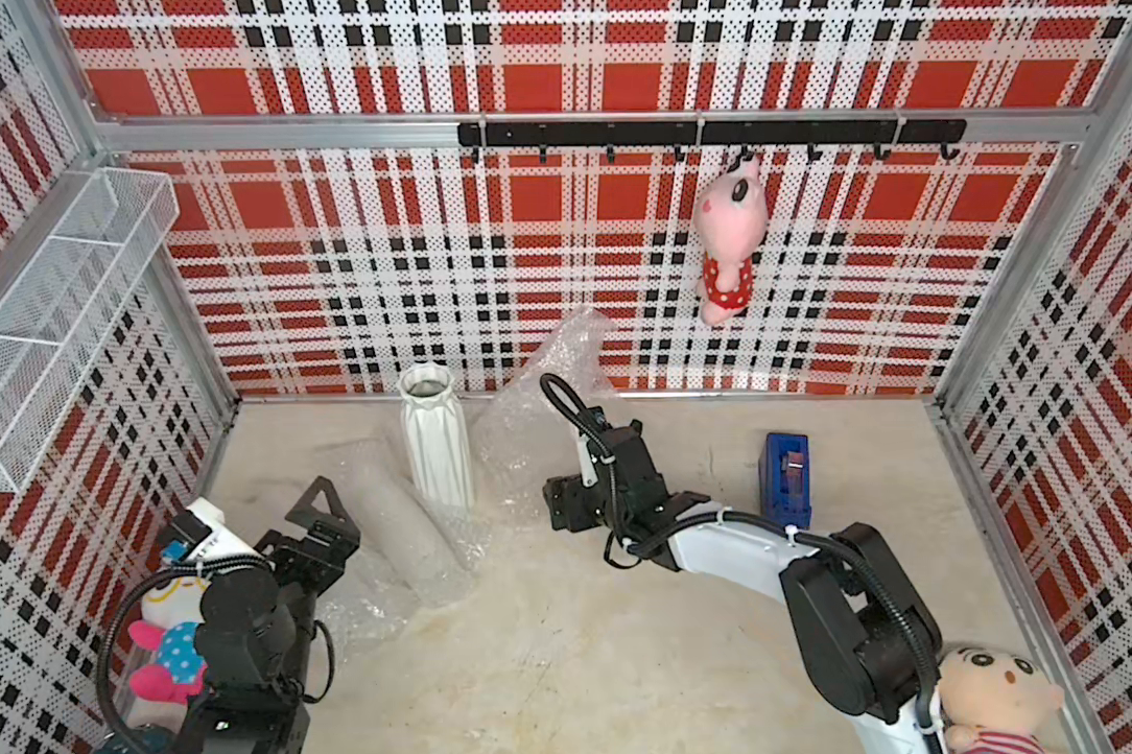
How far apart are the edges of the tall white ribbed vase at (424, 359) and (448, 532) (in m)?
0.233
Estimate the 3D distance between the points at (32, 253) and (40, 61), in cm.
23.0
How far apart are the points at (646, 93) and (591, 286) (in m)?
0.296
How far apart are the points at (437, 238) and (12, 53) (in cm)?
49.4
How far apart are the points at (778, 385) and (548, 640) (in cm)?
60.2
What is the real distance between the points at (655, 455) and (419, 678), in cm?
48.4
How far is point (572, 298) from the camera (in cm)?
115.7
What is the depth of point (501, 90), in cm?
89.4
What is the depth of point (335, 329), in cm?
118.0
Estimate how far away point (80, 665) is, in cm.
90.8
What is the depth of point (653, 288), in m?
1.139
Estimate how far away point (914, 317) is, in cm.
116.2
